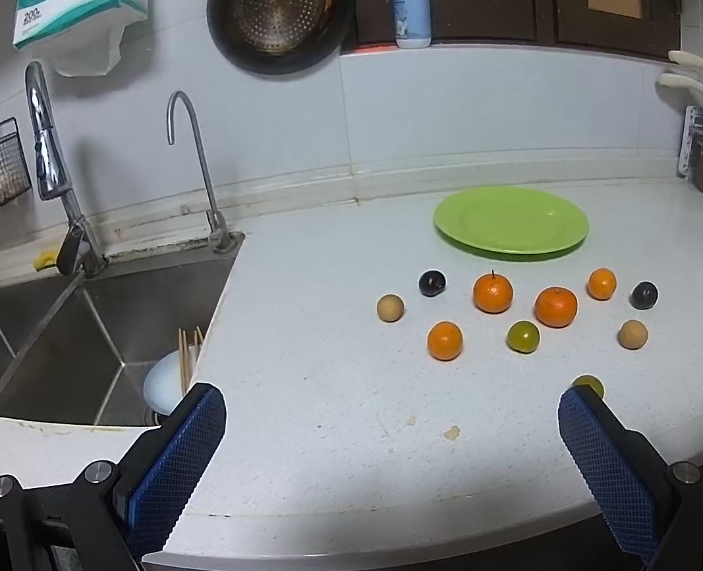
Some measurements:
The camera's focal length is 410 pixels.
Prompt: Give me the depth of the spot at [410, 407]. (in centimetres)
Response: 30.4

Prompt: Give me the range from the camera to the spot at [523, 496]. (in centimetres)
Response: 22.1

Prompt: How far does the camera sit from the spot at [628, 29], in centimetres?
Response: 55.7

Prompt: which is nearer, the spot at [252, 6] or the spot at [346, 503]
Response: spot at [346, 503]

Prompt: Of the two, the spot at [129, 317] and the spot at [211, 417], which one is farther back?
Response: spot at [129, 317]

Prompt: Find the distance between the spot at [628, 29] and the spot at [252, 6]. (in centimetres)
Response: 72.3

